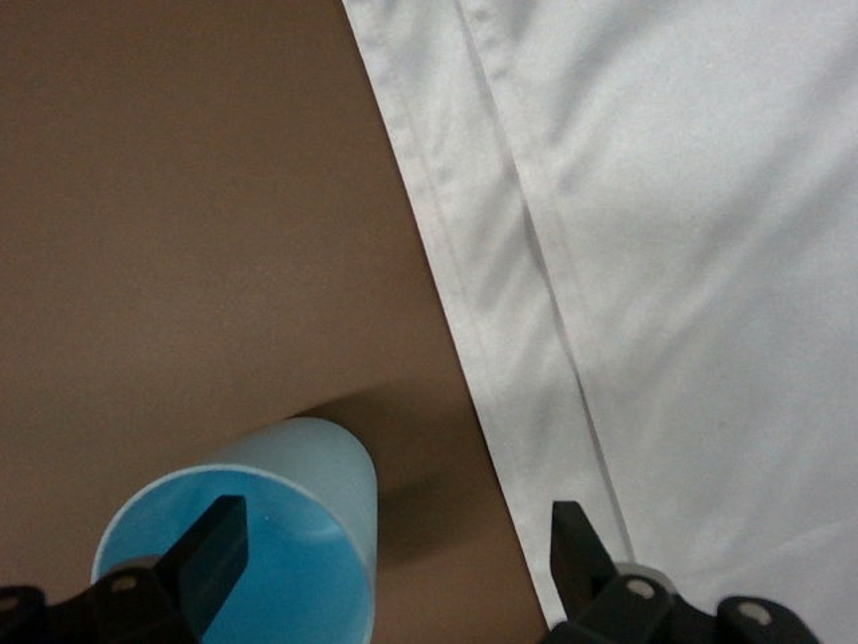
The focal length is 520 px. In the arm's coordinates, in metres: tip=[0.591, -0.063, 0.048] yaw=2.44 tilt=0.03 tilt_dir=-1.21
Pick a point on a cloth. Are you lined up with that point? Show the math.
Cloth: pixel (630, 173)
Going straight down, the gripper lands at: (412, 467)
Error right in the picture ≈ 0.089 m
Error up in the picture ≈ 0.117 m
Picture right, in the arm's axes = (cos(yaw), sin(yaw)) = (cos(2.44), sin(2.44)) = (-0.764, 0.645)
Picture up, in the arm's axes = (-sin(yaw), cos(yaw)) = (-0.645, -0.764)
Move = error right × picture right + error up × picture up = 0.089 × (-0.764, 0.645) + 0.117 × (-0.645, -0.764) = (-0.143, -0.032) m
Goal = tip + move = (0.591, -0.063) + (-0.143, -0.032) = (0.448, -0.095) m
Length of the move = √((-0.143)² + (-0.032)²) = 0.147 m
Lined up (within 0.02 m)? 0.147 ≥ 0.02, so no
